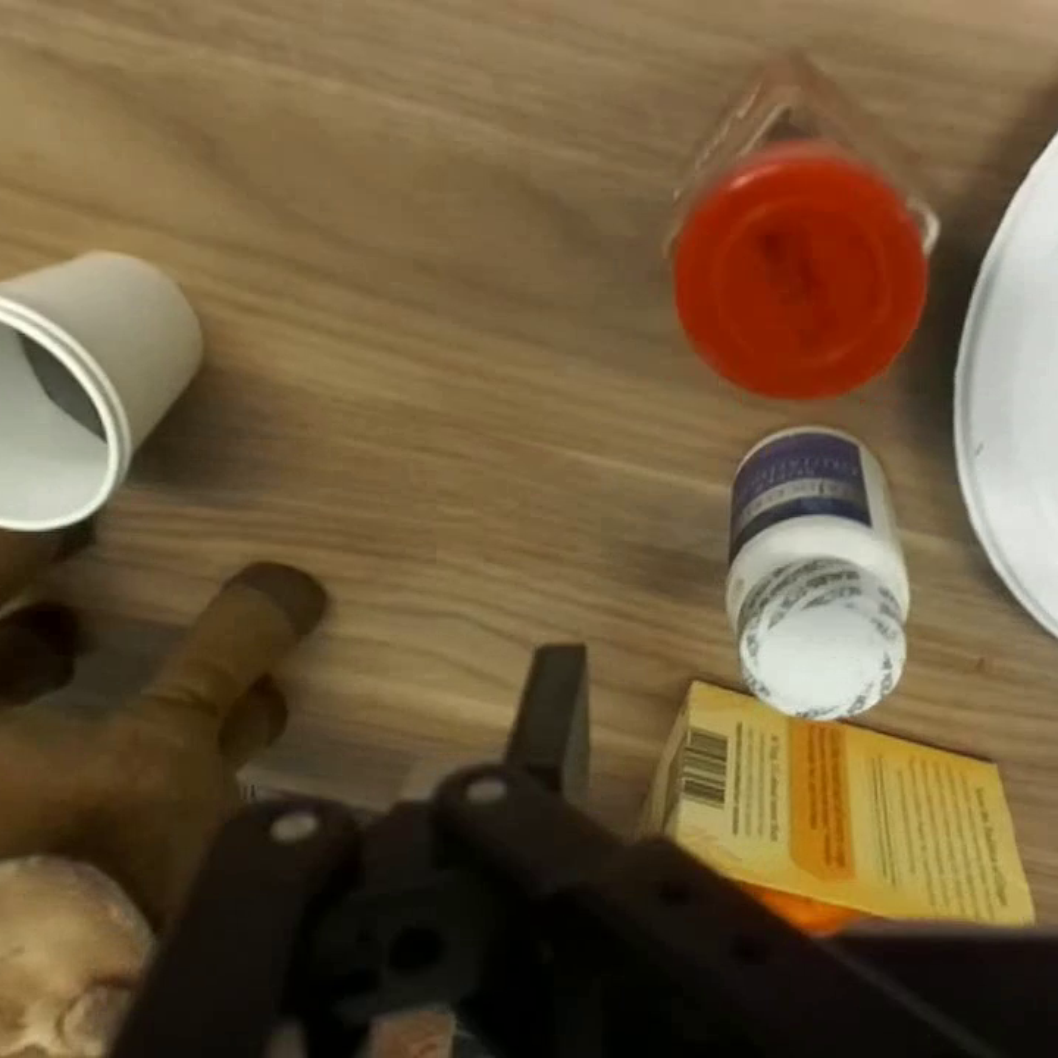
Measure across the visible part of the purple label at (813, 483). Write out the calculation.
Physical size ~ 3.6 cm
Opposite edges: (732, 504), (862, 472)
Apparent size = sqrt((862 - 732)**2 + (504 - 472)**2) = 134 px
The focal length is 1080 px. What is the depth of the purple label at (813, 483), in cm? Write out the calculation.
Depth = focal length * physical size / apparent size = 1080 * 3.6 / 134 = 29.0 cm
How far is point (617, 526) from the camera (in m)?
0.340
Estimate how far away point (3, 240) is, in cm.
30.7
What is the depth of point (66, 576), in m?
0.367
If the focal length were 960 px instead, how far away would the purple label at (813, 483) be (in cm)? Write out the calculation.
Depth = focal length * physical size / apparent size = 960 * 3.6 / 134 = 25.8 cm
